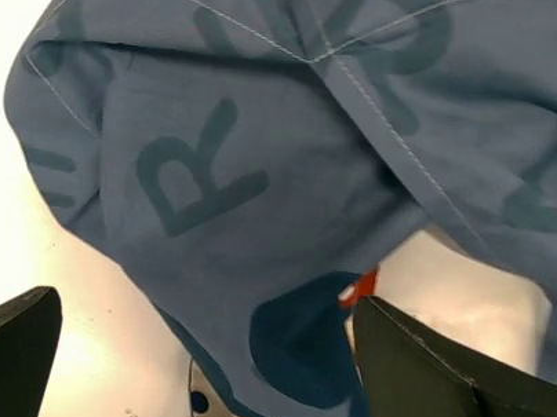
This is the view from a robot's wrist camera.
> How far across, left or right, is the cloth at (246, 105) from the jaws, in millimeters? No need to be exact.
right: 13 millimetres
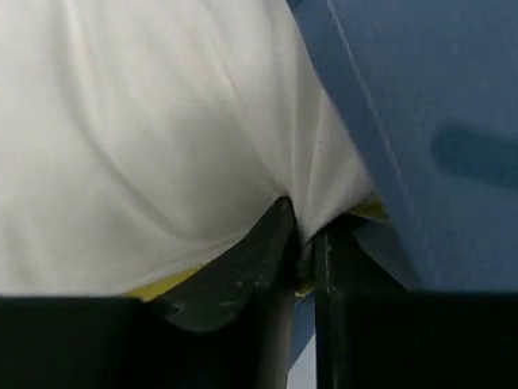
> How far across, left or right, is the white pillow at (108, 94) from the jaws?
A: right: 75 millimetres
B: left: 75 millimetres
B
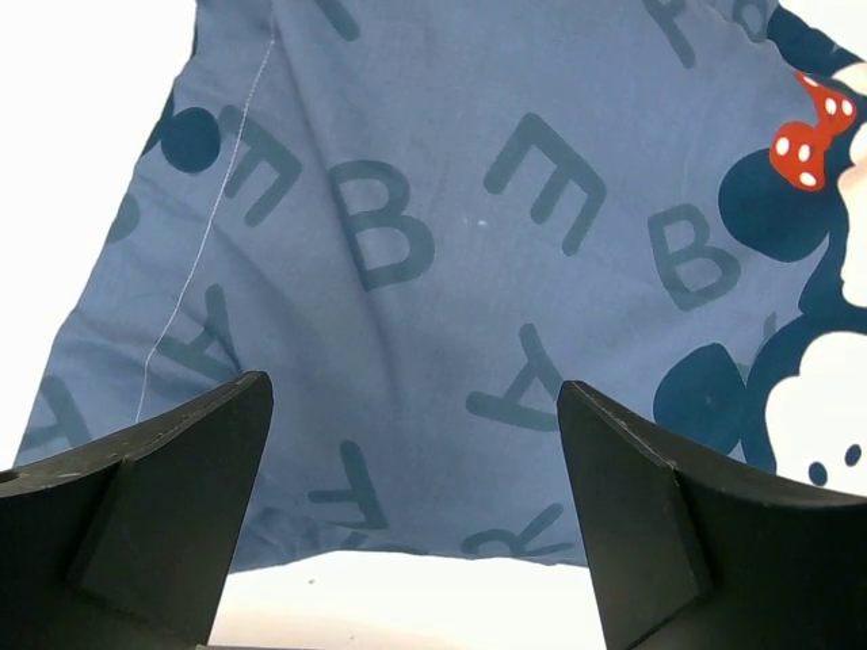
> How far across, left or right, is the red bow at (799, 149) from the jaws?
A: right: 223 millimetres
B: left: 223 millimetres
A
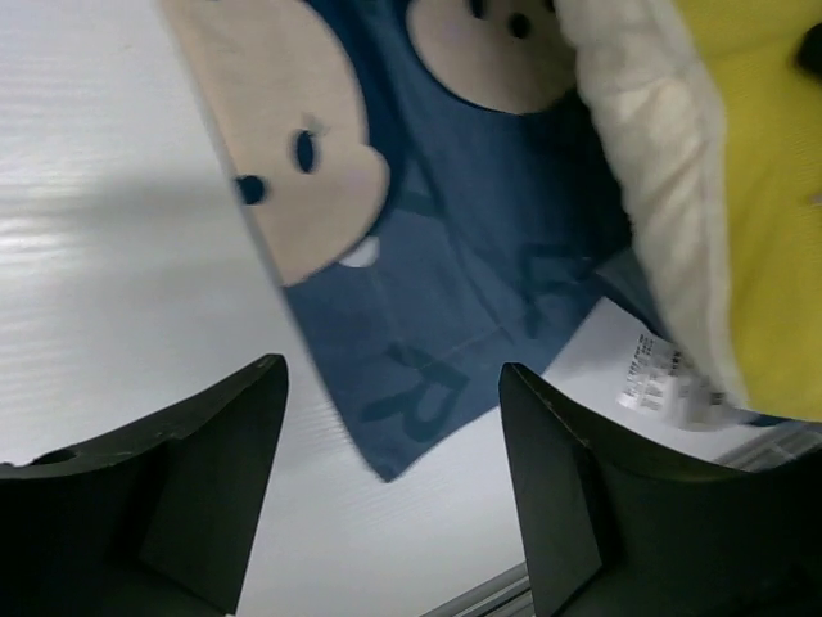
> How far across, left or right, is the pillow at (707, 109) from the jaws?
A: right: 109 millimetres
B: left: 109 millimetres
A
